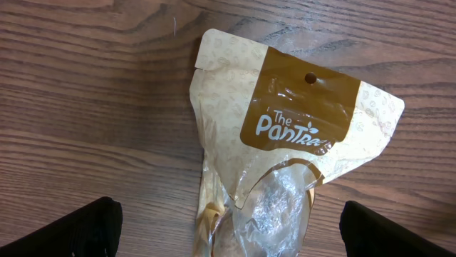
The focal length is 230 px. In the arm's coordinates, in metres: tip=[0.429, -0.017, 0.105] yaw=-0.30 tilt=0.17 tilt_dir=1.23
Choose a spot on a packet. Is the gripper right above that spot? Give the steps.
Packet: at (296, 121)
Spot straight below the gripper: (226, 153)
Error right in the picture ≈ 0.044 m
Error up in the picture ≈ 0.023 m
Picture right, in the arm's axes = (cos(yaw), sin(yaw)) = (cos(-0.30), sin(-0.30)) = (0.955, -0.296)
Picture up, in the arm's axes = (-sin(yaw), cos(yaw)) = (0.296, 0.955)
Move = error right × picture right + error up × picture up = 0.044 × (0.955, -0.296) + 0.023 × (0.296, 0.955) = (0.049, 0.009) m
Target = tip + move = (0.429, -0.017) + (0.049, 0.009) = (0.478, -0.008) m
Length of the move = √(0.049² + 0.009²) = 0.050 m
Lined up (within 0.02 m)? 0.050 ≥ 0.02, so no
